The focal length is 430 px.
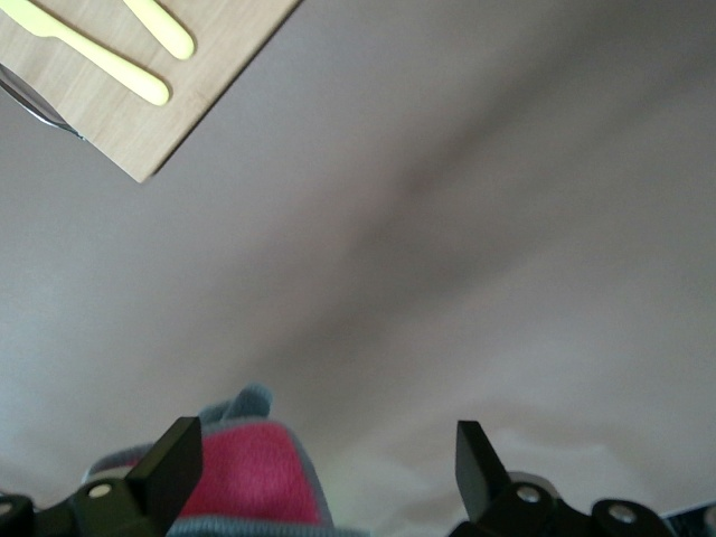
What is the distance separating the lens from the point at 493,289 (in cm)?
47.0

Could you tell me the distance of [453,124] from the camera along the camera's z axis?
0.382 m

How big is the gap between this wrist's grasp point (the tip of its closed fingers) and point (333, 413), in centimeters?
45.8

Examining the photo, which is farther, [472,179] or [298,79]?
[472,179]

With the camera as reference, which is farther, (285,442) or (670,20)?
(670,20)

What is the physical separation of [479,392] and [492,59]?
389 mm

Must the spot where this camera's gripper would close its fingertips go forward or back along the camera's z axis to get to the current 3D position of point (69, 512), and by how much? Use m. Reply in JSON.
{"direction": "back", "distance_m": 0.065}

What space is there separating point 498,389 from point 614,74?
37.3cm

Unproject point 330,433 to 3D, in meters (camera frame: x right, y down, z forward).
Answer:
(-0.044, 0.235, 0.623)

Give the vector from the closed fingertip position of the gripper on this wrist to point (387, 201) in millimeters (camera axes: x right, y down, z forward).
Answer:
(37, -127, 262)

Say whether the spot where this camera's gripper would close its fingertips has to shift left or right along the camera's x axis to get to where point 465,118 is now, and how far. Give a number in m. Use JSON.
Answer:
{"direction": "right", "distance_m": 0.103}

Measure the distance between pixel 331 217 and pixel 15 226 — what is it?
35.5cm

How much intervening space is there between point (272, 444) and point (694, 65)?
418mm

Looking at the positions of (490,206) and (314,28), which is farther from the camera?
(490,206)

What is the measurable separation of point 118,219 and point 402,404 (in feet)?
1.345

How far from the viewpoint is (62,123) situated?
40.2 centimetres

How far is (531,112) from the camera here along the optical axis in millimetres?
371

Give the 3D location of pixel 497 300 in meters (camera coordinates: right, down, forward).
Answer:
(0.151, 0.033, 0.478)

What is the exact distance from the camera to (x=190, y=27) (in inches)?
13.53

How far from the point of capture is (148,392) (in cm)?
60.7

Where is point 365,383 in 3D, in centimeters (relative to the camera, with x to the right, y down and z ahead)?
(0.6, 14.6, 56.2)

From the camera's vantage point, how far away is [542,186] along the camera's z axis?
405mm

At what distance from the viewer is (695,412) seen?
54.7 centimetres

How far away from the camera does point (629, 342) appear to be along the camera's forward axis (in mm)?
495

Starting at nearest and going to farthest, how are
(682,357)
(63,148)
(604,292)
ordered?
(63,148) → (604,292) → (682,357)

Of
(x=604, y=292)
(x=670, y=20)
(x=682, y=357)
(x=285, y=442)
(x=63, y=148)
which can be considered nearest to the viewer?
(x=285, y=442)

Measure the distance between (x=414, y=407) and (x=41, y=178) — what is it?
0.507 metres
